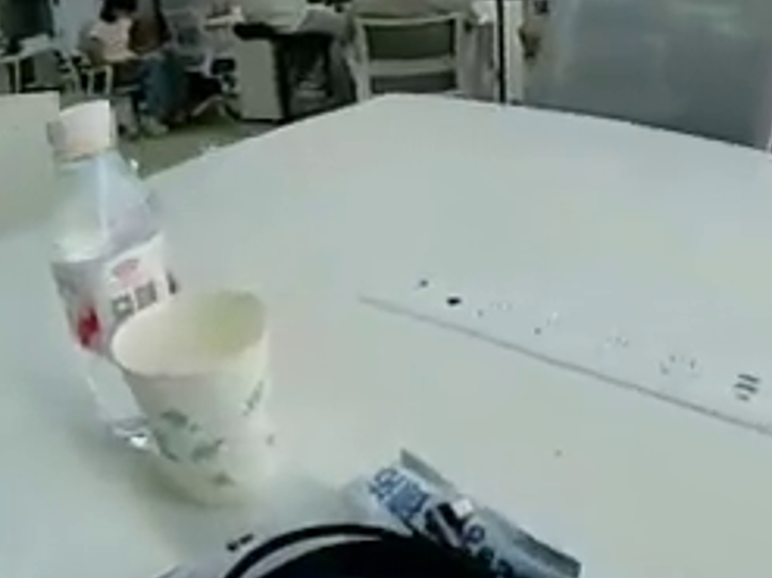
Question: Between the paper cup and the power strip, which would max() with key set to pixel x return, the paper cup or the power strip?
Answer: the power strip

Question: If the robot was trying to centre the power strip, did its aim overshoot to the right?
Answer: no

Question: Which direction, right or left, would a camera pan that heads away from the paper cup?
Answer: right

